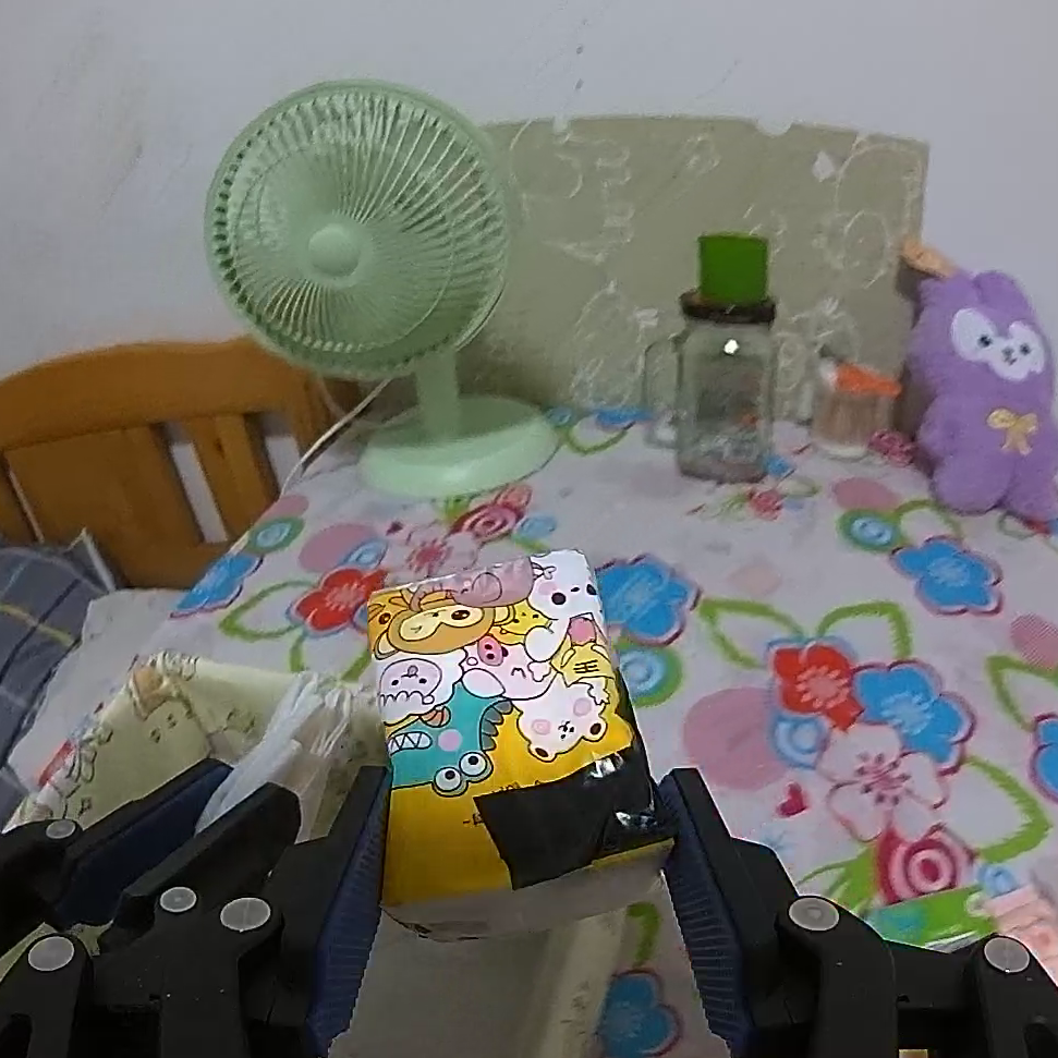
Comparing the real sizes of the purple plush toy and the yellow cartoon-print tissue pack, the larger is the purple plush toy.
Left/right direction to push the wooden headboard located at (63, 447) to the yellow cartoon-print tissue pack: right.
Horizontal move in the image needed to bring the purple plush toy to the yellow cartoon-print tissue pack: left.
